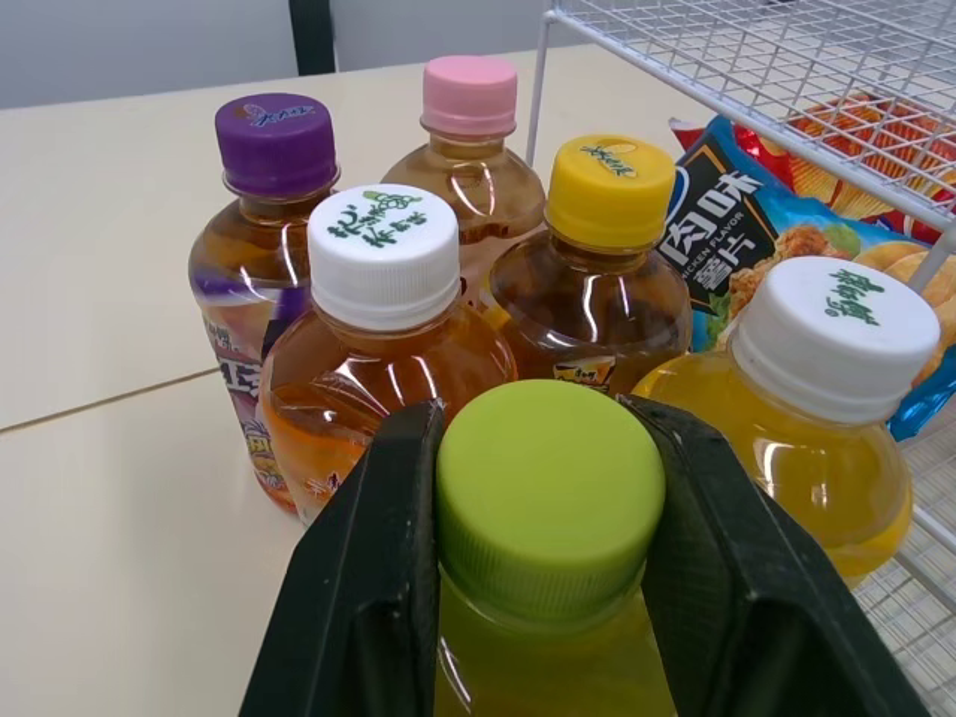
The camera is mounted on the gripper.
Q1. After trading the spots of the pink cap at pixel (469, 93) and the yellow cap at pixel (613, 179), which way would the yellow cap at pixel (613, 179) have moved in the picture, left or right?
A1. left

Q2. If every pixel's x is replaced by image width minus x, does the purple cap at pixel (277, 145) then sit to the left or right of the lime cap at pixel (548, 469)?
A2. right

Q3. Advising a photographer using on-camera flash on two matching objects: which risks being overexposed, the lime cap at pixel (548, 469) or the pink cap at pixel (469, 93)?
A3. the lime cap

Q4. Suppose the image is mirrored across its vertical midline. Is the purple cap at pixel (277, 145) then right or left of centre?
A4. right

Q5. Suppose the robot is aiming for the pink cap at pixel (469, 93) but is positioned above the yellow cap at pixel (613, 179) by mistake. To fix this, should it move right or left?
A5. left

